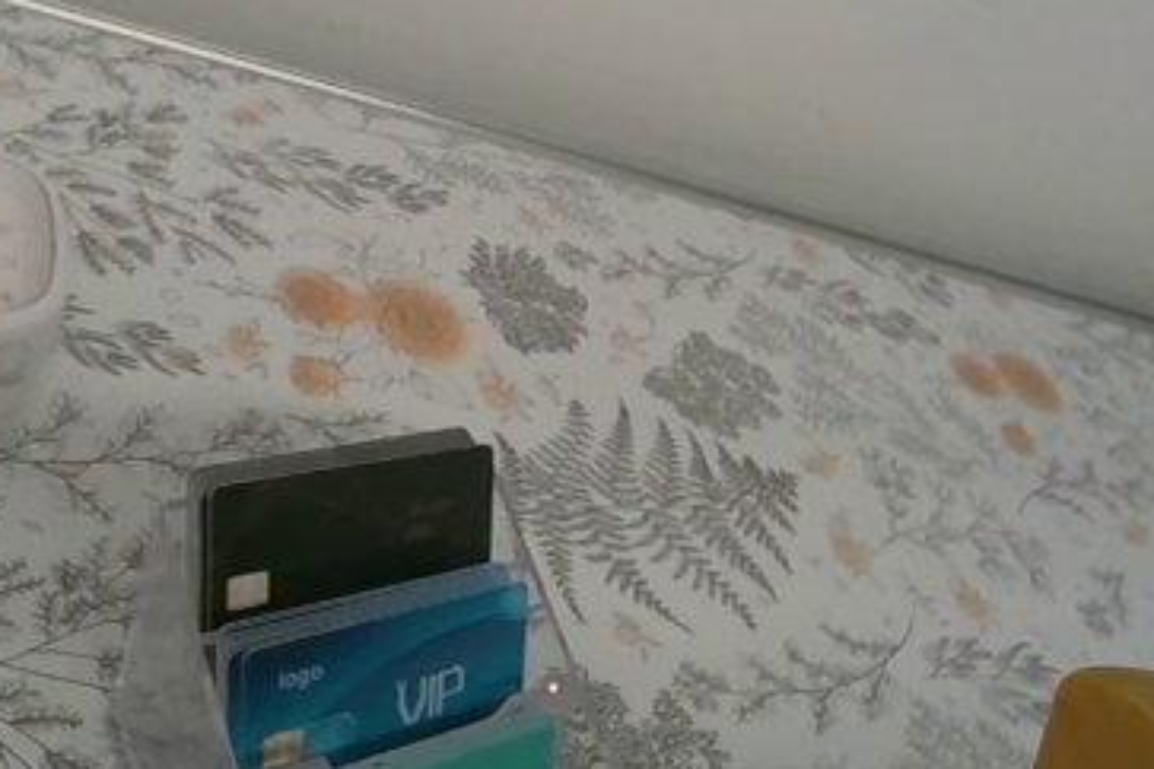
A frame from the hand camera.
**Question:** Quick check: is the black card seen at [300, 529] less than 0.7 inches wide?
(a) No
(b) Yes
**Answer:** (a)

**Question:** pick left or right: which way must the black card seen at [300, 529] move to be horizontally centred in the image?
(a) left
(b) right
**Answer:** (b)

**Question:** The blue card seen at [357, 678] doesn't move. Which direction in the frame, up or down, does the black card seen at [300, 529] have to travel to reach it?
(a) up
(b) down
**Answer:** (b)

